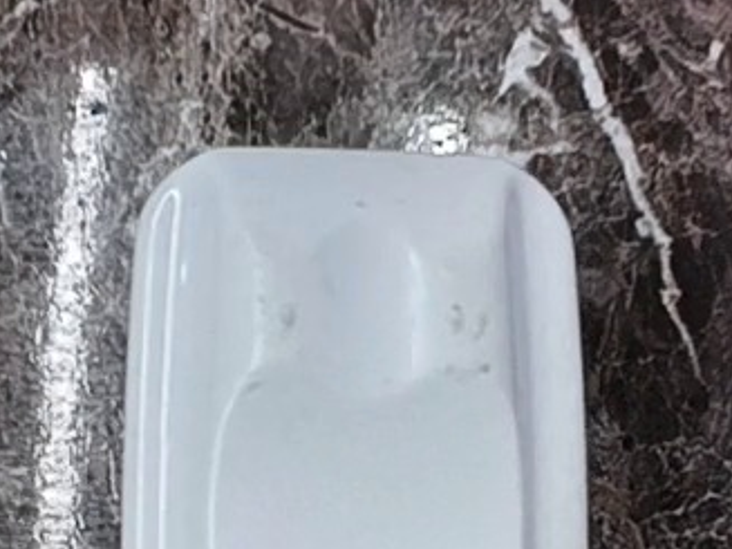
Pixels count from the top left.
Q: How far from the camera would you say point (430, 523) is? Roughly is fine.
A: Roughly 76 mm from the viewpoint.
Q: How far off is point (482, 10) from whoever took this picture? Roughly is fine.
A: 187 mm.
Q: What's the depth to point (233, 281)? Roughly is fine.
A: Close to 84 mm.
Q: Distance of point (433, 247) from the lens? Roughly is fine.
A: The camera is 85 mm from point (433, 247).
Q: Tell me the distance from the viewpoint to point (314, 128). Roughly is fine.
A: Its depth is about 177 mm.
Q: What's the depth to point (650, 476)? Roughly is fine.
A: About 159 mm.
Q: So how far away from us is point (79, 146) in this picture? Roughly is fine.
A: I'd estimate 175 mm.
